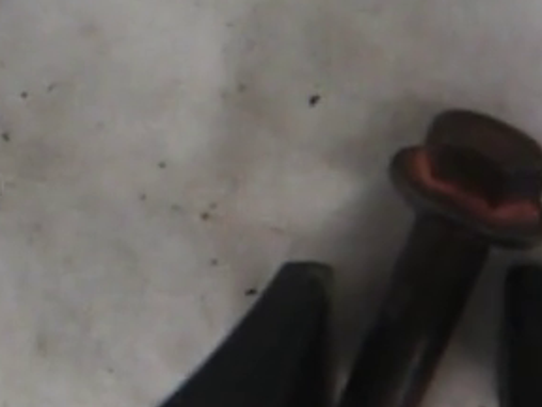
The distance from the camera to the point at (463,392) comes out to 0.13 m.
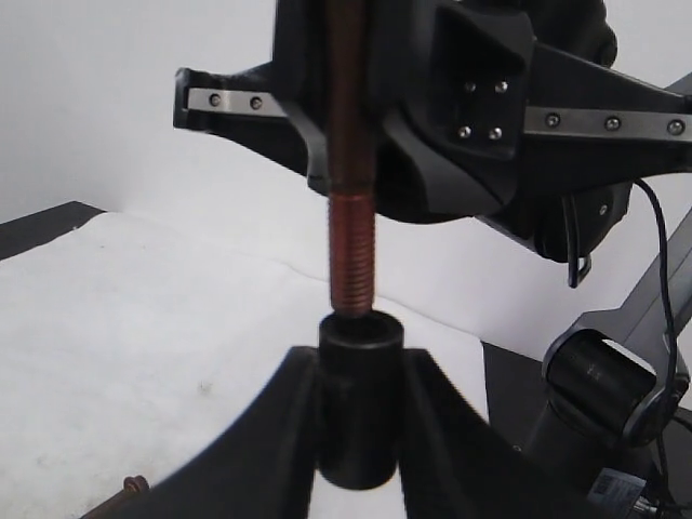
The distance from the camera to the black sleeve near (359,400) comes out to 0.10 m.
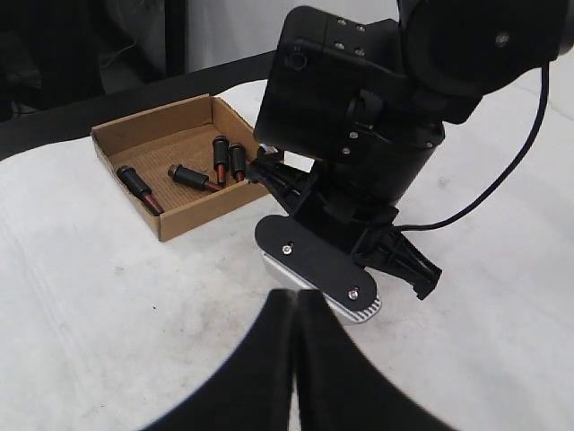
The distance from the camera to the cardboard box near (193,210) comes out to 0.44 m.
